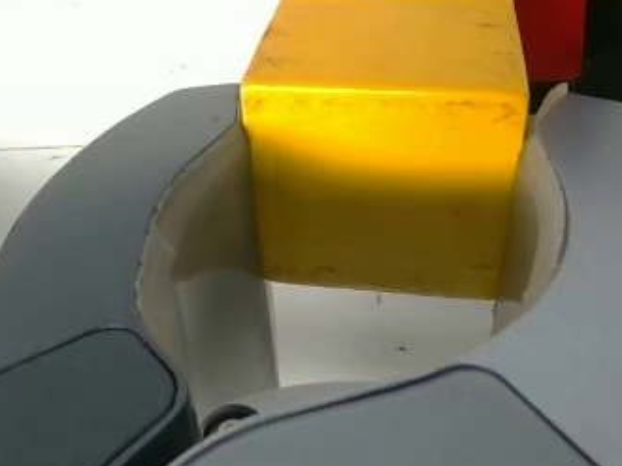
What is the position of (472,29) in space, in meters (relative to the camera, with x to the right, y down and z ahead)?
(0.025, -0.031, 0.113)

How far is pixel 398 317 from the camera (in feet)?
0.97

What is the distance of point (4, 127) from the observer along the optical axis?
0.27m

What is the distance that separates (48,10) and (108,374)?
7.67 inches

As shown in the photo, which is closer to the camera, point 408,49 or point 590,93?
point 408,49

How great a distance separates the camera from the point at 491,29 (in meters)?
0.11

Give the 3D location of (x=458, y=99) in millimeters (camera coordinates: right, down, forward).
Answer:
(20, -18, 98)

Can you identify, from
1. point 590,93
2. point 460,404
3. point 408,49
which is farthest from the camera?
point 590,93

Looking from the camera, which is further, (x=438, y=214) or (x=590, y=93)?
(x=590, y=93)

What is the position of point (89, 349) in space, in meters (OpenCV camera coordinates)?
(-0.022, 0.012, 0.073)

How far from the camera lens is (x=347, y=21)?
0.12 m

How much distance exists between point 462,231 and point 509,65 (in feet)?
0.08

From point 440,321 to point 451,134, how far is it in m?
0.20

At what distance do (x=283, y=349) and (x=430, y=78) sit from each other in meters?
0.23

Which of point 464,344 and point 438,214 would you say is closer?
point 438,214

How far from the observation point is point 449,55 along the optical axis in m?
0.11

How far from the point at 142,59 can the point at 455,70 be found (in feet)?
0.52

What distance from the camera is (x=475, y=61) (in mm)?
104

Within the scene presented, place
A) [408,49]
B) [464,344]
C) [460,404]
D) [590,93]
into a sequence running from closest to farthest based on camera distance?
1. [460,404]
2. [408,49]
3. [590,93]
4. [464,344]

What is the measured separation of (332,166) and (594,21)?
0.14 m

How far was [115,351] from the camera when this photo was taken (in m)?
0.07

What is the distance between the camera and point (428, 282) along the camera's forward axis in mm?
116

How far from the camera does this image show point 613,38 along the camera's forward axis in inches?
8.25
